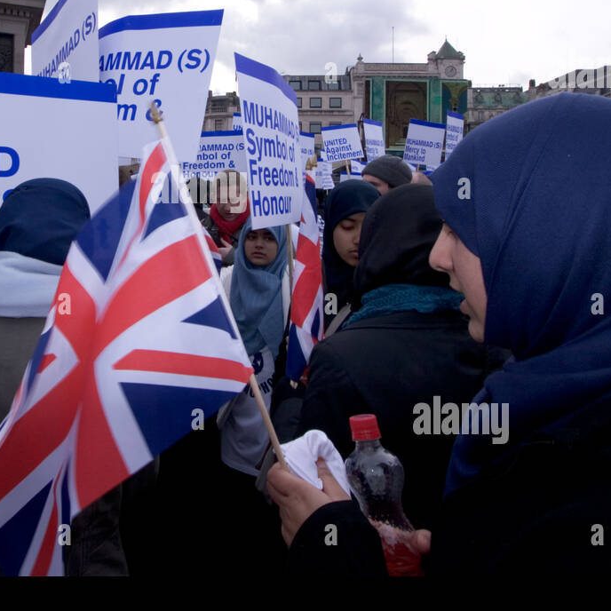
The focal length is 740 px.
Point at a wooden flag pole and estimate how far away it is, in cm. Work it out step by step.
Position in the image: (222, 291)
Opposite edges: (153, 101), (284, 468)
Span in pixels = √((284 - 153)² + (468 - 101)²) = 390 px
Real span ≈ 44.2 cm
Distance from the camera = focal length × real span / span in pixels = 740 × 44.2 / 390 = 83.9 cm
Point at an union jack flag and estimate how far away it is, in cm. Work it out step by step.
Position in the image: (106, 372)
Opposite edges: (2, 570), (192, 213)
Span in pixels = √((192 - 2)² + (570 - 213)²) = 404 px
Real span ≈ 41.5 cm
Distance from the camera = focal length × real span / span in pixels = 740 × 41.5 / 404 = 76.0 cm
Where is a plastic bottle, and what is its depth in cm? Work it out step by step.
Position in the image: (382, 495)
Opposite edges: (356, 416), (407, 575)
Span in pixels = √((407 - 356)² + (575 - 416)²) = 167 px
Real span ≈ 18.7 cm
Distance from the camera = focal length × real span / span in pixels = 740 × 18.7 / 167 = 82.9 cm
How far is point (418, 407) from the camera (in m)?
0.891
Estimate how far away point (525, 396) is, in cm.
62.2
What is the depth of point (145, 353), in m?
0.755
